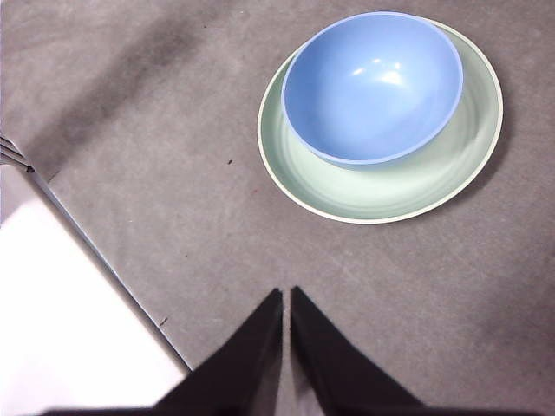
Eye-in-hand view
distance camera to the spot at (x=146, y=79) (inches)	17.6
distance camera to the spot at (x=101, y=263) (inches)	15.0
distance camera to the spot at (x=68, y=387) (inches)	13.6
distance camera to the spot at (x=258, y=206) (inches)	14.1
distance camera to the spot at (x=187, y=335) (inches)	13.2
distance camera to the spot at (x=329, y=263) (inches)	12.7
